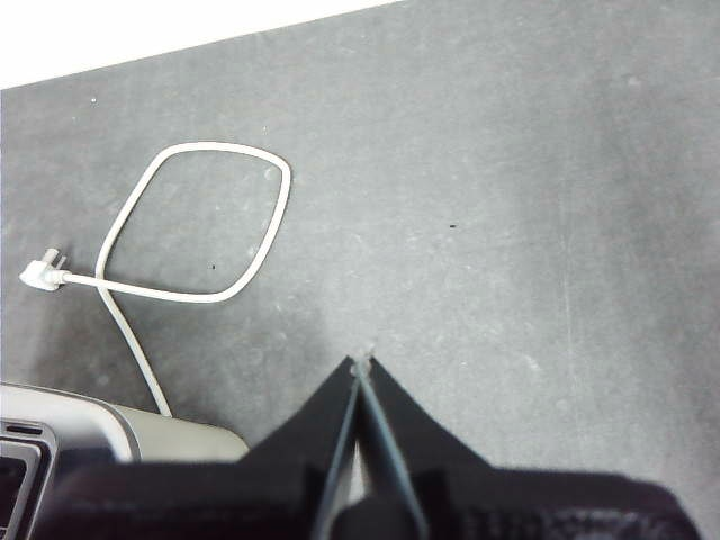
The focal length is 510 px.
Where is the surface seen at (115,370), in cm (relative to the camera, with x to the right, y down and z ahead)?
(-22.7, 9.2, 45.6)

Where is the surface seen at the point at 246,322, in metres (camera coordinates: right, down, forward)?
(-0.107, 0.048, 0.445)

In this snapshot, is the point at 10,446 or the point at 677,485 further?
the point at 677,485

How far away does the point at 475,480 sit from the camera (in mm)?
57

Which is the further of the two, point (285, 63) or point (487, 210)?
point (285, 63)

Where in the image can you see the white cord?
[186, 249]

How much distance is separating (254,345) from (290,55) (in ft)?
1.058

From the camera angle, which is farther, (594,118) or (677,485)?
(594,118)

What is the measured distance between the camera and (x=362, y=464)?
12.1 cm

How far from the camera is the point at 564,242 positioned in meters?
0.420

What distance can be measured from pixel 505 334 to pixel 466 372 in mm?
44

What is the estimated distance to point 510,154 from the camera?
0.461 m

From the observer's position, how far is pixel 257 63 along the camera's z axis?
0.560 metres

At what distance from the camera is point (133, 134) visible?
21.71 inches

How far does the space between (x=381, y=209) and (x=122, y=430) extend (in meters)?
0.287

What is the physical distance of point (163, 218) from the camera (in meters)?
0.502

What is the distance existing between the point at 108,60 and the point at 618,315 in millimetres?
613

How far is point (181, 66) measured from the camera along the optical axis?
1.893 ft
